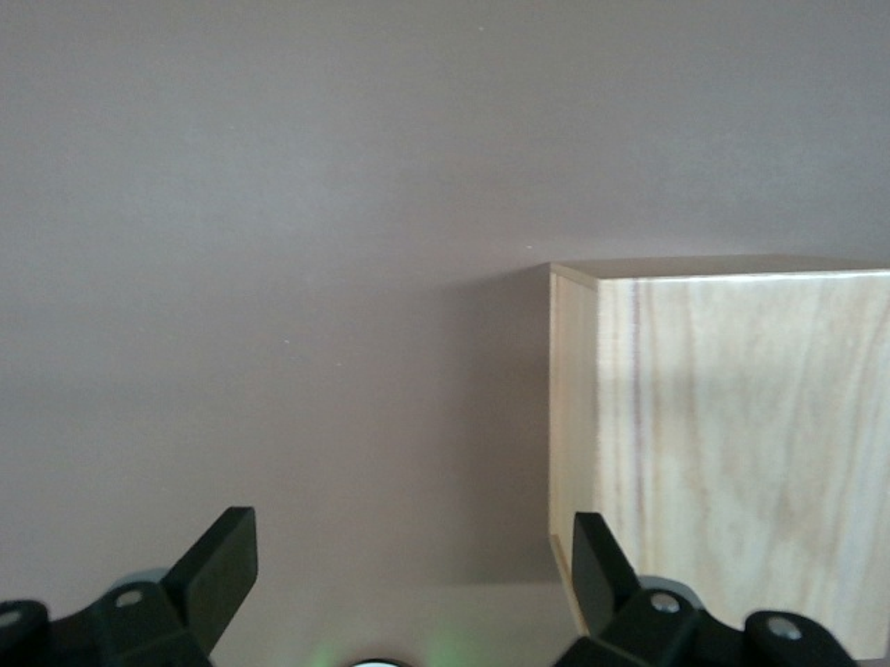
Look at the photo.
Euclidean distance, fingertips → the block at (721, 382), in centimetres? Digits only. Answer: 33.9
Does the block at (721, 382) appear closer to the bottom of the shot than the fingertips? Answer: no
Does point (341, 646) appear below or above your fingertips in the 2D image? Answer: below
